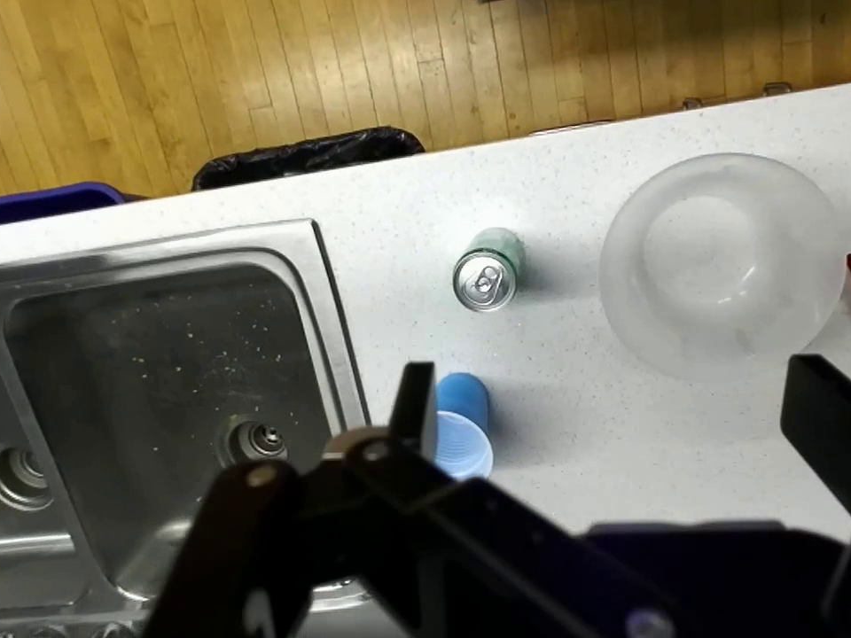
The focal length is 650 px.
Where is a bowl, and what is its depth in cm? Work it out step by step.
Position in the image: (717, 267)
Opposite edges: (601, 300), (837, 229)
Size in the image = √((837 - 601)² + (300 - 229)²) = 246 px
True size ≈ 23.1 cm
Distance from the camera = focal length × true size / size in the image = 650 × 23.1 / 246 = 61.0 cm
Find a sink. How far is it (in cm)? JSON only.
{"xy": [327, 349], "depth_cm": 69.7}
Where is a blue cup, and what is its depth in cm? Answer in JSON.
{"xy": [464, 426], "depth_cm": 58.0}
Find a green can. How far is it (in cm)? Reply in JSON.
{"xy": [489, 267], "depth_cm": 54.2}
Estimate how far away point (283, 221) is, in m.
0.655
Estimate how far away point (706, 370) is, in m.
0.600
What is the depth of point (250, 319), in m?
0.725
